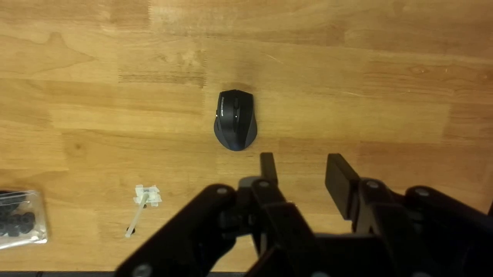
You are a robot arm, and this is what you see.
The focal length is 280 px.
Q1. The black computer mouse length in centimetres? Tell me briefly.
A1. About 10.3 centimetres, I think.

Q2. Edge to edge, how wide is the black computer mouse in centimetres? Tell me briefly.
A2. Maybe 6.5 centimetres.

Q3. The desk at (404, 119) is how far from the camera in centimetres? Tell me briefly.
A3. Around 49.1 centimetres.

